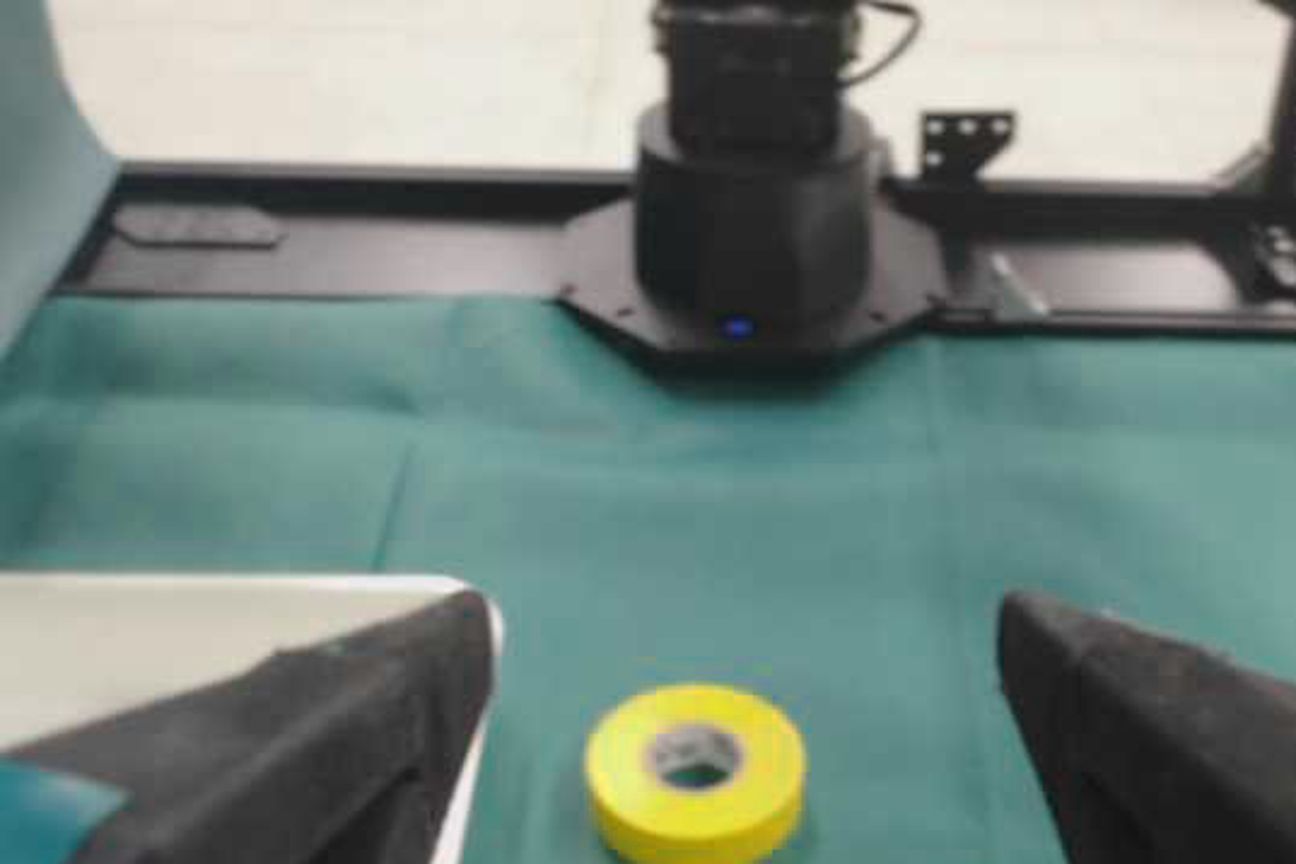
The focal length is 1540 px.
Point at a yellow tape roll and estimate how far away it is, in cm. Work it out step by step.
Location: (693, 771)
Edges: (590, 781), (802, 781)
Size in pixels = 802 - 590 = 212 px
Actual size ≈ 7.1 cm
Distance from the camera = focal length * actual size / size in pixels = 1540 * 7.1 / 212 = 51.6 cm
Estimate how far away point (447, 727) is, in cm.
14.1
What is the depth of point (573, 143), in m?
2.772
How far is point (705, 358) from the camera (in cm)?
75.9
